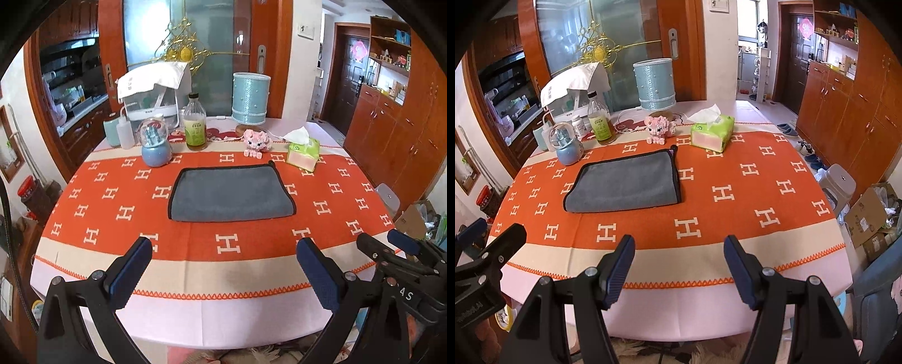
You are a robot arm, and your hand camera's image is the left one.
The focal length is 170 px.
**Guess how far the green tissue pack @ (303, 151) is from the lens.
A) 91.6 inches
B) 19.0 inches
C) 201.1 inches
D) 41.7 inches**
B)

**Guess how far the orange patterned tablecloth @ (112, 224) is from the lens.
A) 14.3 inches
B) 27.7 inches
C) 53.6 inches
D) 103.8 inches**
A)

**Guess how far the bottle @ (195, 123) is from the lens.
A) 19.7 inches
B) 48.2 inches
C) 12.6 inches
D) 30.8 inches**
A)

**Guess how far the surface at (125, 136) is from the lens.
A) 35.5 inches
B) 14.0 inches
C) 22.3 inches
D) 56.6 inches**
C)

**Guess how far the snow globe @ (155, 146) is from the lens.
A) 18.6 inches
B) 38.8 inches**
A)

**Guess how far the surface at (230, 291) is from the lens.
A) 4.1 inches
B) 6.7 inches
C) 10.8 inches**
C)

